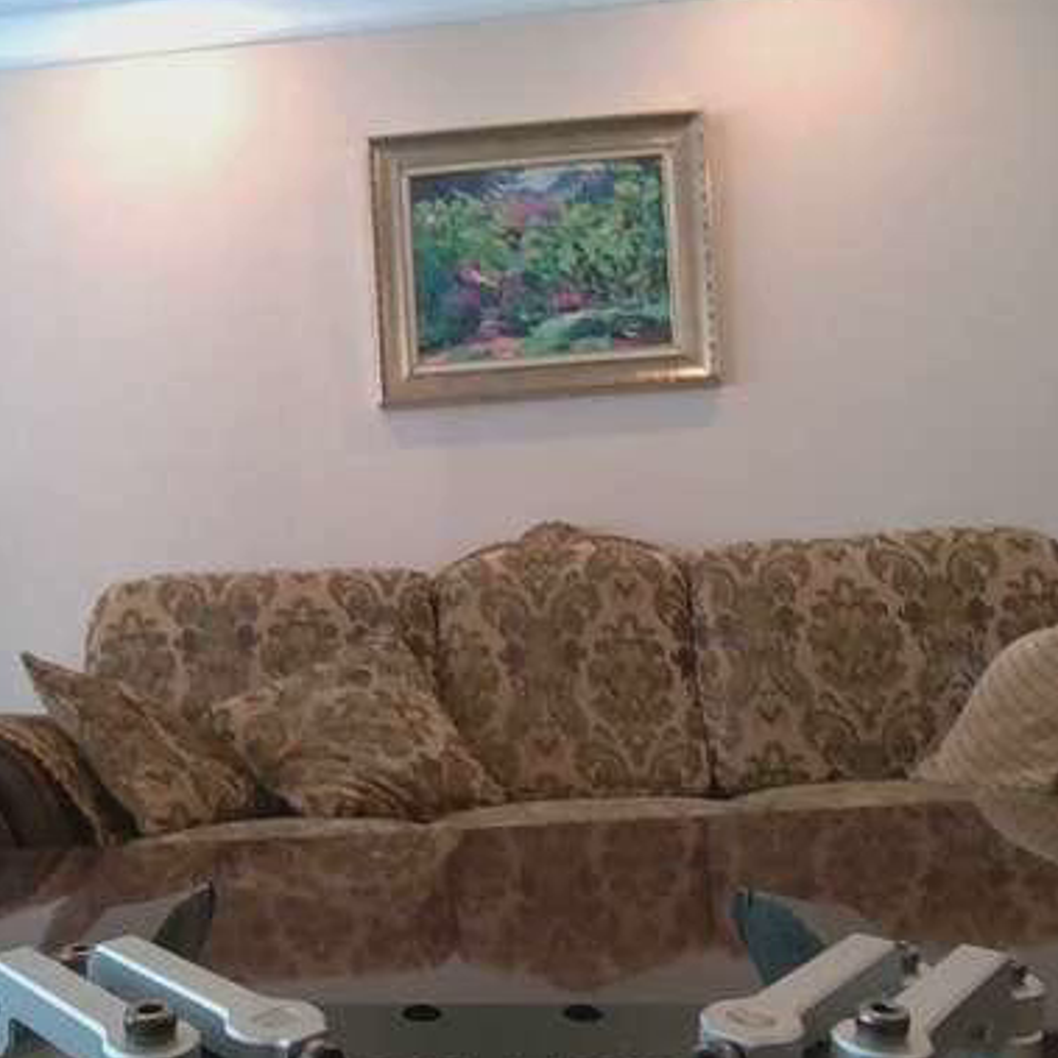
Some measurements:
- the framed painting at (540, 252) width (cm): 74.0
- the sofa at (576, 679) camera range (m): 2.092
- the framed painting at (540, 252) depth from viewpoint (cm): 242.4
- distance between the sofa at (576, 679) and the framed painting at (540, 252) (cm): 100.2
